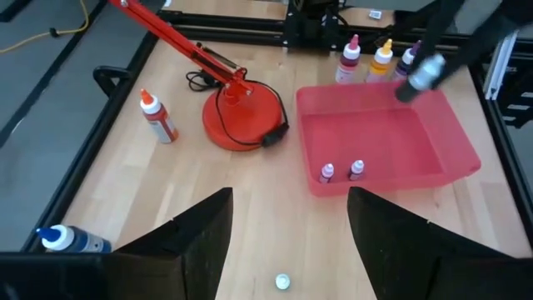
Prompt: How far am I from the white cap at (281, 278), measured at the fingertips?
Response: 0.279 m

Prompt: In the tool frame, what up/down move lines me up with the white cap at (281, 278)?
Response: Down: 0.217 m

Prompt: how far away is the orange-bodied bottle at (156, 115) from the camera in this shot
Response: 0.427 m

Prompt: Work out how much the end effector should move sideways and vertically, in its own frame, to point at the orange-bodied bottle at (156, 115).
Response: Left: 0.191 m; down: 0.035 m

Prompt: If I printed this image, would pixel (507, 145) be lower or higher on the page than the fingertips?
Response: Higher

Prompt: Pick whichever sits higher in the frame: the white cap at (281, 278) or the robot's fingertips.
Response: The robot's fingertips

